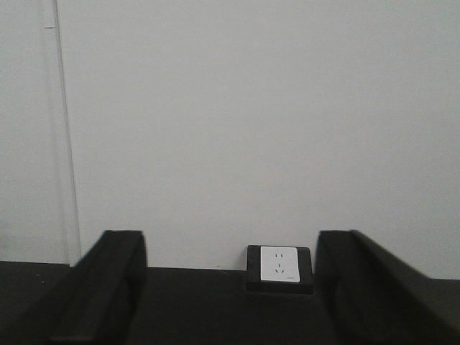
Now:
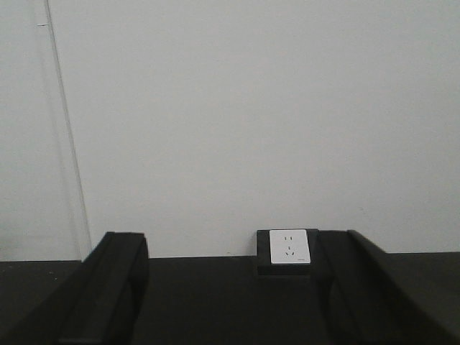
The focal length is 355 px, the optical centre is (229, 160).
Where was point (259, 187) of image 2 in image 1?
[254, 202]
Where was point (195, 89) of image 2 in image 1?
[197, 101]
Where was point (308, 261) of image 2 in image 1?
[297, 279]
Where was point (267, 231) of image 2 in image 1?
[258, 246]
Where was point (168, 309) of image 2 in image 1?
[154, 320]
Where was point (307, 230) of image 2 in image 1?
[298, 248]
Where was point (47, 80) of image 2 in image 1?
[50, 82]
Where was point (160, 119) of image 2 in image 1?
[160, 128]
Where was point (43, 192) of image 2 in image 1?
[37, 193]
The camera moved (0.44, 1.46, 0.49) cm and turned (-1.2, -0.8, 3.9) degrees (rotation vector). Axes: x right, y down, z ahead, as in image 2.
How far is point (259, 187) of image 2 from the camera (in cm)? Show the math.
Same point in image 1: (254, 202)
Lens distortion: small
Without the rotation = (254, 202) rotated by (1.2, 0.8, -3.9) degrees = (261, 193)
Disparity in y = 193 − 187 = 6 px, too small to triangulate
Depth ≈ 83.1 cm
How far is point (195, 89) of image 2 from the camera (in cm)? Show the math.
Same point in image 1: (197, 101)
Lens distortion: small
Without the rotation = (197, 101) rotated by (1.2, 0.8, -3.9) degrees = (198, 96)
Disparity in y = 96 − 89 = 7 px, too small to triangulate
Depth ≈ 78.7 cm
